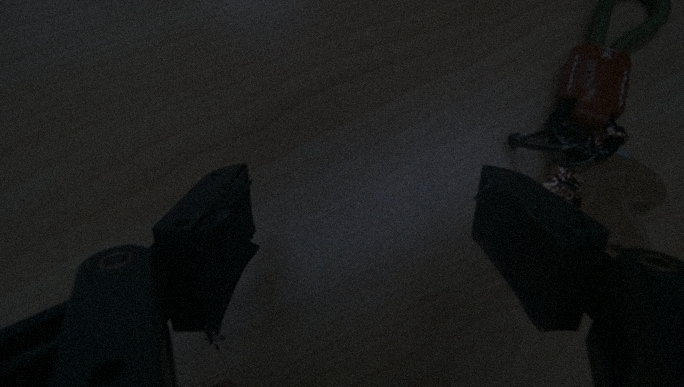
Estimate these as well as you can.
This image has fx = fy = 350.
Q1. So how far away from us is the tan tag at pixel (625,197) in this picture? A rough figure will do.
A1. ~0.13 m

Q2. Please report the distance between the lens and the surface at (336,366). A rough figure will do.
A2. ~0.11 m

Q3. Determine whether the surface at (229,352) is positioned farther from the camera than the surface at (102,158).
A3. nope

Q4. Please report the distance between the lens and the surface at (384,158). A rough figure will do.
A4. ~0.14 m

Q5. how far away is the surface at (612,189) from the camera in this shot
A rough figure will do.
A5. ~0.13 m

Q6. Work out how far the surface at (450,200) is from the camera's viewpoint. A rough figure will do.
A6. ~0.14 m

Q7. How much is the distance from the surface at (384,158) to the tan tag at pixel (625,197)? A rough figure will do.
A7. ~0.09 m

